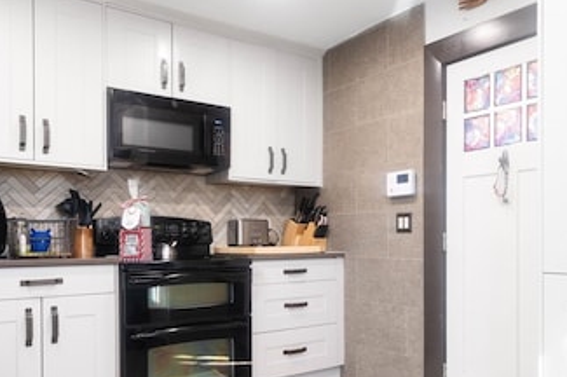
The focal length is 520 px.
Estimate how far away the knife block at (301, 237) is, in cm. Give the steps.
Edges: (281, 236), (327, 242)
Physical size ~ 33.4 cm
Size in the image = sqrt((327 - 281)**2 + (242 - 236)**2) = 46 px
Depth = focal length * physical size / size in the image = 520 * 33.4 / 46 = 377.6 cm
